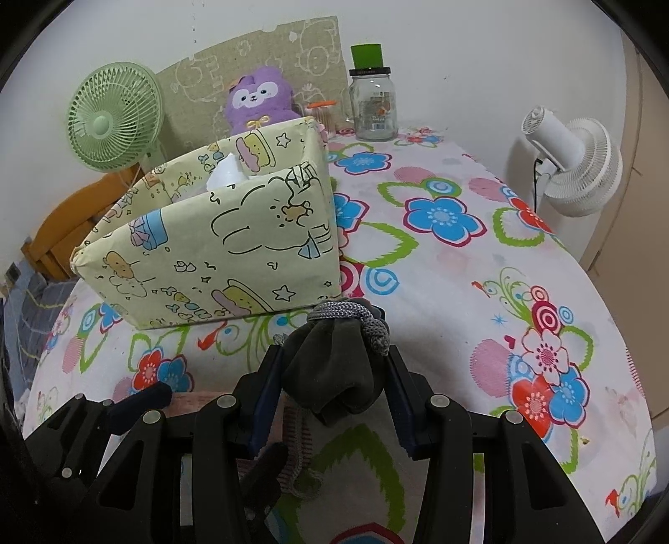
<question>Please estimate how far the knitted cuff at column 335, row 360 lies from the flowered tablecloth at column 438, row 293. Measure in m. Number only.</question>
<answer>0.106</answer>
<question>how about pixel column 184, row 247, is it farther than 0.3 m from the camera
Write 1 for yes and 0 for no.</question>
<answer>0</answer>
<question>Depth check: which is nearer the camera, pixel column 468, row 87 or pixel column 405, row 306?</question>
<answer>pixel column 405, row 306</answer>
